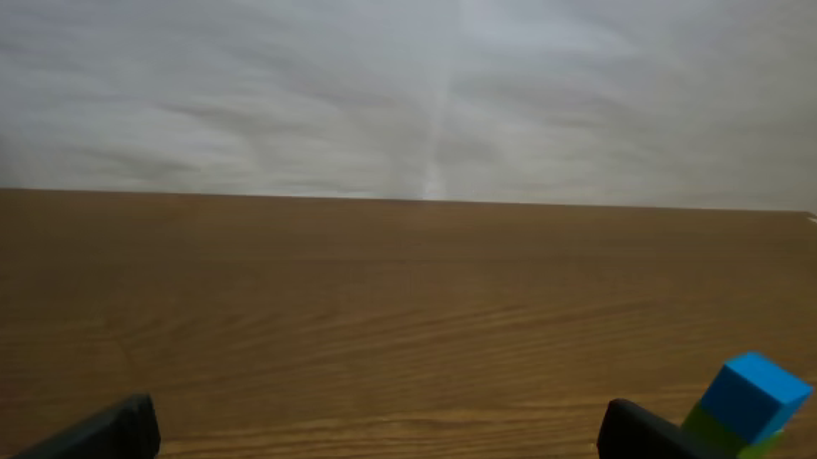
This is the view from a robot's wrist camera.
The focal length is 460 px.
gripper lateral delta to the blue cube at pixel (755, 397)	187 mm to the right
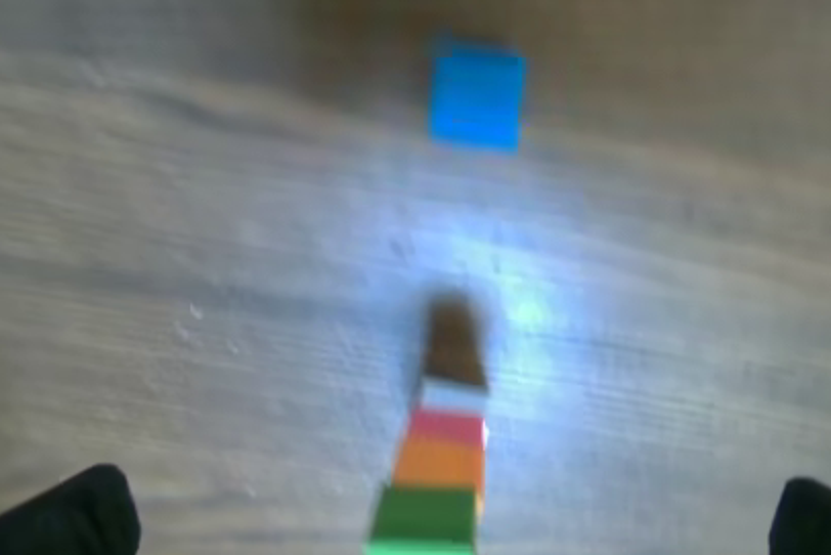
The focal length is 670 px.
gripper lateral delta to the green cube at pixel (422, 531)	11 mm to the left
